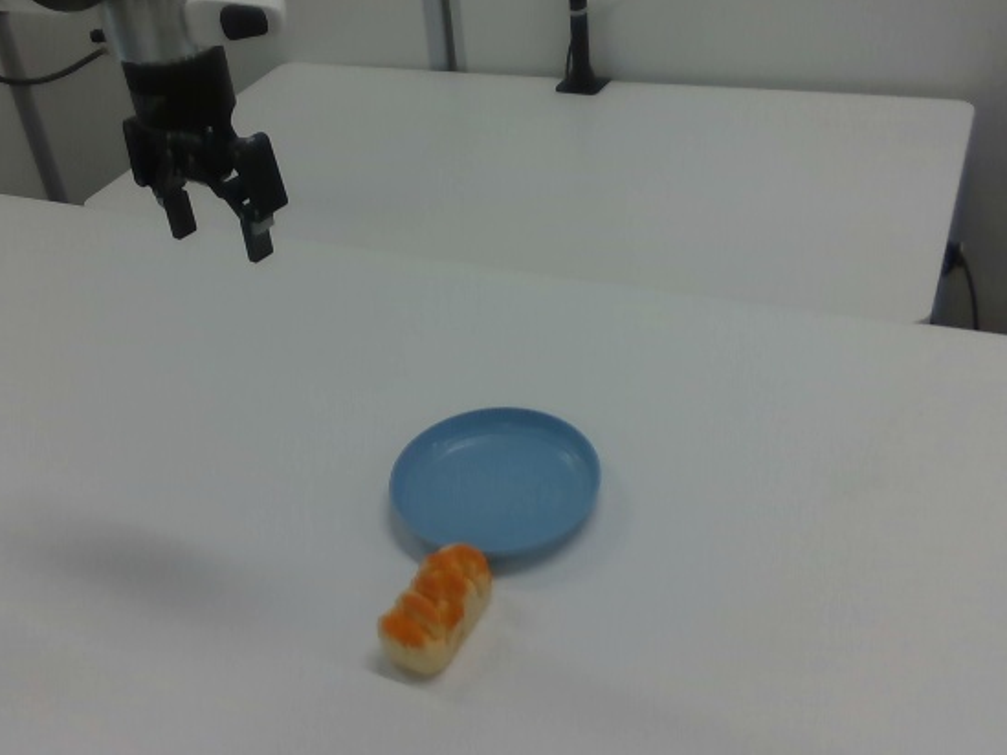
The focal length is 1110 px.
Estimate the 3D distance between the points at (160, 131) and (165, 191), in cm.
8.9
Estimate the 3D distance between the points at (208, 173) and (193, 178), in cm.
3.1
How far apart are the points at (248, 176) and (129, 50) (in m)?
0.121
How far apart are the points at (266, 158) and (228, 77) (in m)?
0.068
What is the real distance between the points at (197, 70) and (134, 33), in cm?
5.0
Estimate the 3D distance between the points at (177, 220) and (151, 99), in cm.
13.8
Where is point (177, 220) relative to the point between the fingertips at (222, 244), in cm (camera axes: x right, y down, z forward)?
-4.0, -2.1, 1.3
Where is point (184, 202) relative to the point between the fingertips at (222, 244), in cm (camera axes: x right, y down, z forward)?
-3.4, -3.6, 1.5
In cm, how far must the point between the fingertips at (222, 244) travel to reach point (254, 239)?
5.3
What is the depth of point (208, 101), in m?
0.814
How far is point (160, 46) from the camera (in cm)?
77.7
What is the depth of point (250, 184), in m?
0.823
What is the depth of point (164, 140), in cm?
86.5
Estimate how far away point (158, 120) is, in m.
0.814
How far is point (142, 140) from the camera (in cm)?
88.7
